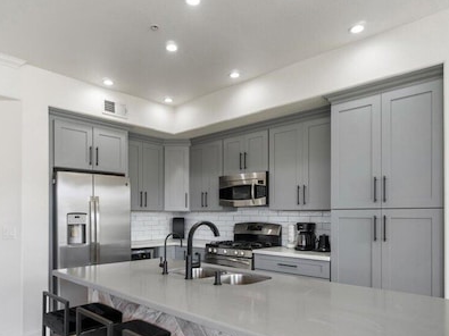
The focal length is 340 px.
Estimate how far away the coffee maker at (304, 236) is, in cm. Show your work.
Edge pixels: (305, 222), (305, 250)
True span ≈ 32.8 cm
Span in pixels = 250 - 222 = 28 px
Depth = focal length * true span / span in pixels = 340 * 32.8 / 28 = 398.3 cm
